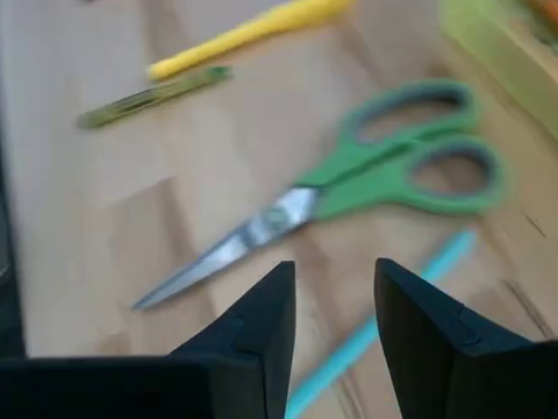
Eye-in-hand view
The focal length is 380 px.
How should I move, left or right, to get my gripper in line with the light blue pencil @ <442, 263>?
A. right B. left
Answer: A.
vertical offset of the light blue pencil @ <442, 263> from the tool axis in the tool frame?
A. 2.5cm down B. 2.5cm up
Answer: A.
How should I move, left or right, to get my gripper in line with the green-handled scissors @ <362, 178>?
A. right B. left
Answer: A.
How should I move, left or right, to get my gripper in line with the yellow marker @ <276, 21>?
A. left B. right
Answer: A.
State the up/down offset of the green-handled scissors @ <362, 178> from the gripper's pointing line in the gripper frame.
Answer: 0.7cm up
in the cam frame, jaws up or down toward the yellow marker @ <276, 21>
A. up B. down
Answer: A.
